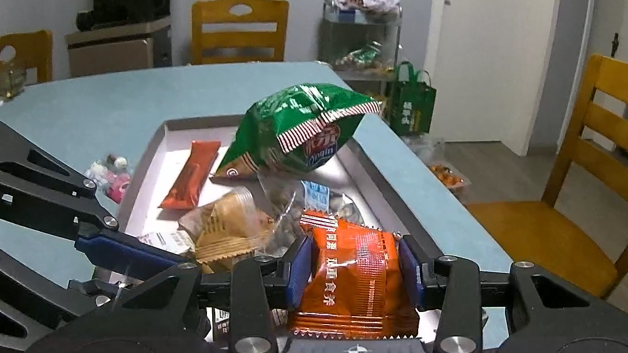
Of the pair the green bag located at (413, 98) and the orange plastic snack packet located at (355, 296), the one farther out is the green bag.
Measured in 3D, the distance from the green bag located at (413, 98) to the orange plastic snack packet located at (355, 296) is 169.7 cm.
Physically, the green bag located at (413, 98) is about 36.5 cm in length.
